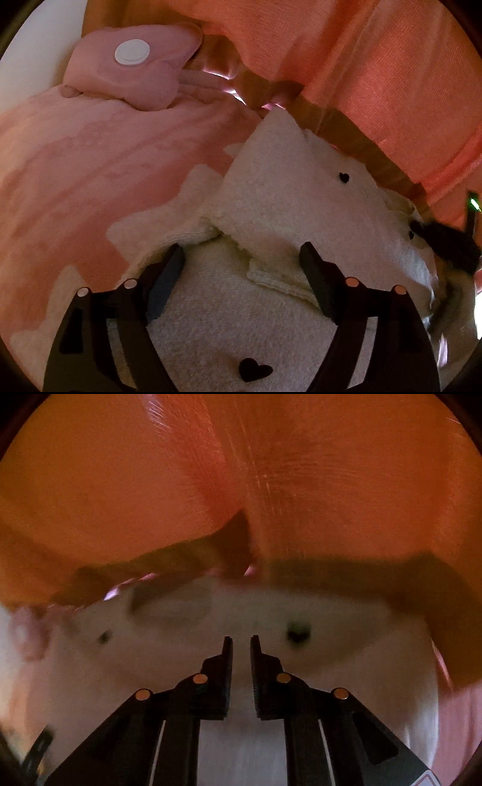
- In this picture, how far from the camera is the spot at (335, 206) (m)?
- 0.185 m
- i need the depth for the pink plush toy @ (132, 75)
(Unit: m)
- 0.171 m
- The small garment @ (288, 193) or the spot at (311, 338): which one is farther away from the camera?
- the small garment @ (288, 193)
- Ranking the pink blanket @ (91, 168) and the spot at (294, 340) by distance from the camera, which comes out farther?
- the pink blanket @ (91, 168)
- Which is the more distant of the spot at (319, 335) and the spot at (250, 44)?
- the spot at (250, 44)
- Need depth of the spot at (282, 182) from the camera. (Unit: m)
- 0.158 m
